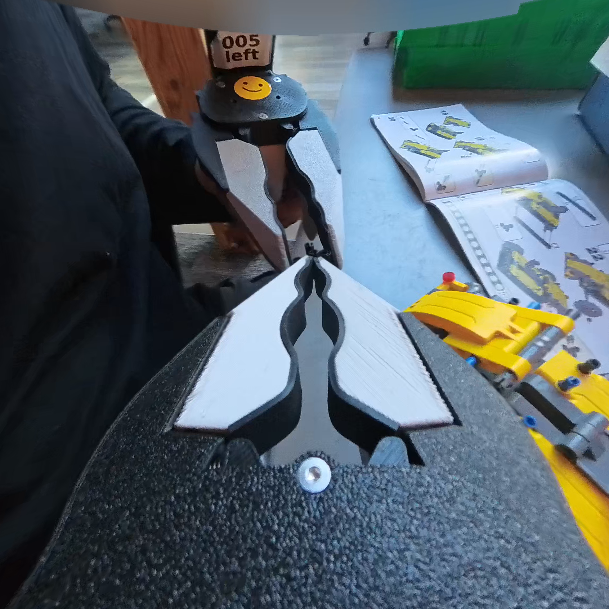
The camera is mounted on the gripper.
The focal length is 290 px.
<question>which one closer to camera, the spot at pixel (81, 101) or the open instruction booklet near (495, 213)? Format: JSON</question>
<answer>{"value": "spot at pixel (81, 101)"}</answer>
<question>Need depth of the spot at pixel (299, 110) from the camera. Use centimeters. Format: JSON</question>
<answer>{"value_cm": 19.2}</answer>
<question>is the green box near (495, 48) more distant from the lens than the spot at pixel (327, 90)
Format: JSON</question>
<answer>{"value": false}</answer>
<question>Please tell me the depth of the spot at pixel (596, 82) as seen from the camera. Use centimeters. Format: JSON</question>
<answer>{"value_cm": 30.2}</answer>
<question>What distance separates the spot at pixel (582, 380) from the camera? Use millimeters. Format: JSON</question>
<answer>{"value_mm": 138}</answer>
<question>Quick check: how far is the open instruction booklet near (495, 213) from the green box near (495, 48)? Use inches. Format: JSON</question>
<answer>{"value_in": 11.6}</answer>
